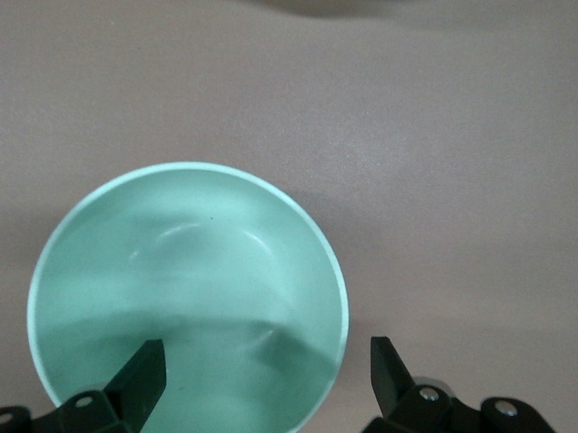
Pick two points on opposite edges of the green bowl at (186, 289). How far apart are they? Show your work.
Real size ~ 13.8 cm
Edge pixels: (28, 297), (346, 297)
Apparent size = 346 - 28 = 318 px
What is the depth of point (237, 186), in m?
0.154
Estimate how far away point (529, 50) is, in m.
0.193
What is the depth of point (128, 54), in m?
0.182
